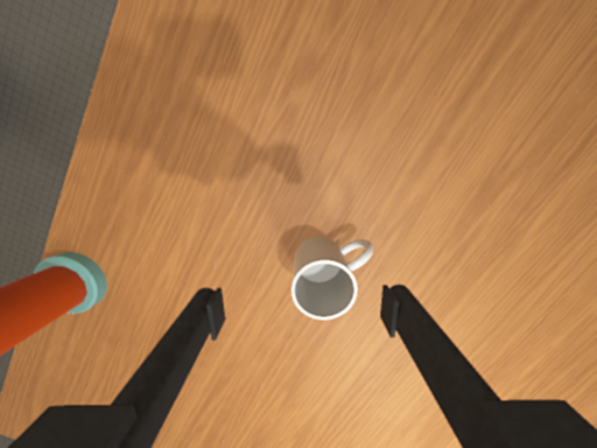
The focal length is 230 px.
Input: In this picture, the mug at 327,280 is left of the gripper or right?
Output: right
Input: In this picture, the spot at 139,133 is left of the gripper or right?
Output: left
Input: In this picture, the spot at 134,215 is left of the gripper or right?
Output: left
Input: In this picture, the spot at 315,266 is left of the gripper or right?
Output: right
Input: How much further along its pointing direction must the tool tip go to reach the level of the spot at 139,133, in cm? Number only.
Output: 21.0
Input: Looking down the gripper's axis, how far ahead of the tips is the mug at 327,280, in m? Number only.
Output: 0.197
